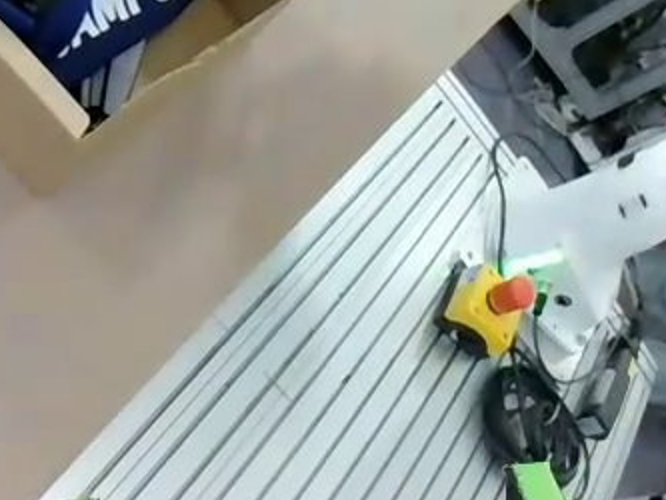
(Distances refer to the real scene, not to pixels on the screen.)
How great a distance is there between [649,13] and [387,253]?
1.907 meters

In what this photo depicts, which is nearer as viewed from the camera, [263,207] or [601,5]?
[263,207]

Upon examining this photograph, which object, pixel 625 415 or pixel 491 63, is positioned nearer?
pixel 625 415

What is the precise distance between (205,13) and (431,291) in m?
0.414

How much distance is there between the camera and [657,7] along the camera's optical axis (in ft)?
7.008

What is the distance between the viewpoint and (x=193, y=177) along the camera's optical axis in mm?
516

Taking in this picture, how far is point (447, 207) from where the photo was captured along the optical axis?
0.882m

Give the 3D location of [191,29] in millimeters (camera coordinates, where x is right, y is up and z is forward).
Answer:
(-111, 177, 553)

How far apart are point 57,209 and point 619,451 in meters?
0.831

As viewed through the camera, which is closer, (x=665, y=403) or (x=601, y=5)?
(x=665, y=403)

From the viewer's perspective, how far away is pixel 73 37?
15.45 inches

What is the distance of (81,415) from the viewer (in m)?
0.416

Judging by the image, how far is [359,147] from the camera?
628 millimetres

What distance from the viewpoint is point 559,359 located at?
90.7 centimetres

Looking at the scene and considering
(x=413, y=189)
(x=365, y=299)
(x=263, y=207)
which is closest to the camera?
(x=263, y=207)

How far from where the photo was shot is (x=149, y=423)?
1.902 feet

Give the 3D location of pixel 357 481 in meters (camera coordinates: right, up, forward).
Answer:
(0.025, -0.227, 0.689)

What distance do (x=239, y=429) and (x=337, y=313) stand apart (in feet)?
0.548

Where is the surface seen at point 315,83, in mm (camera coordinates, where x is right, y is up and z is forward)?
(-15, 146, 621)

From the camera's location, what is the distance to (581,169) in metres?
2.571

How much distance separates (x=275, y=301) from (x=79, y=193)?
10.83 inches

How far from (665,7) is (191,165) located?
2.107m

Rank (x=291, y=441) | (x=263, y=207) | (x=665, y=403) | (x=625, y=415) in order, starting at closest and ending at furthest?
1. (x=263, y=207)
2. (x=291, y=441)
3. (x=625, y=415)
4. (x=665, y=403)
